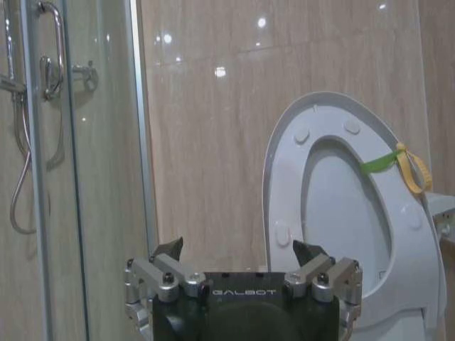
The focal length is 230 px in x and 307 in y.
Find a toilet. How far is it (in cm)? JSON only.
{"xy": [365, 218], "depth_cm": 57.4}
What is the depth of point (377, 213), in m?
0.560
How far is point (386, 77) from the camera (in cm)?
83.8
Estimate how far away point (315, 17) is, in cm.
85.0
